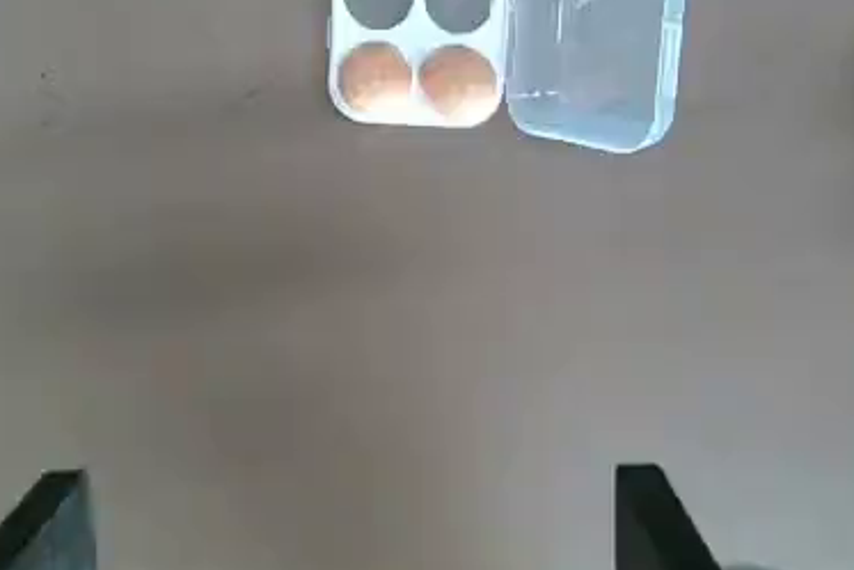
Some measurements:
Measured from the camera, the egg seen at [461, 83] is 0.497 m away.
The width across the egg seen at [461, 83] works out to 0.047 m.
